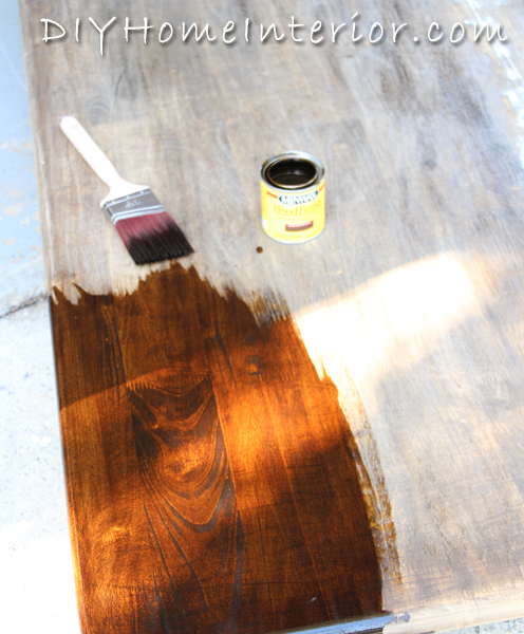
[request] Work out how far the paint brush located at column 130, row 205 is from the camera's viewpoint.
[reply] About 1071 mm from the camera.
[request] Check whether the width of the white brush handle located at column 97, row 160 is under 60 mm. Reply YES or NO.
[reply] YES
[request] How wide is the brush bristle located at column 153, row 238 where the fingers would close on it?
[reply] About 61 mm.
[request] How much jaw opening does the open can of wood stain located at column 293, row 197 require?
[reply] I'd say 68 mm.
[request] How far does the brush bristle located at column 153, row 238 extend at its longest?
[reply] Approximately 91 mm.
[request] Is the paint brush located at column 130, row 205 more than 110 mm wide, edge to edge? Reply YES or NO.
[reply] NO
